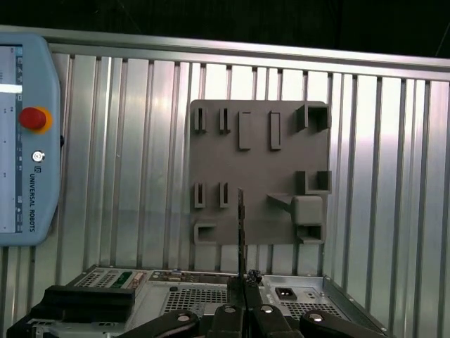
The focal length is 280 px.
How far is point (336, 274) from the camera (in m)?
0.430
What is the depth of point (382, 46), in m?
1.233
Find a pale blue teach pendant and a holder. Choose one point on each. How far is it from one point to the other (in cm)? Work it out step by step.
Pale blue teach pendant: at (22, 141), depth ~ 37.8 cm
Holder: at (260, 169), depth ~ 42.0 cm
Gap in the image plane ~ 33.5 cm
Depth gap = 42.0 - 37.8 = 4.2 cm
Straight-line distance = sqrt(gap in the image plane**2 + depth gap**2) = sqrt(33.5**2 + 4.2**2) = 33.8 cm
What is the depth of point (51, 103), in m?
0.379
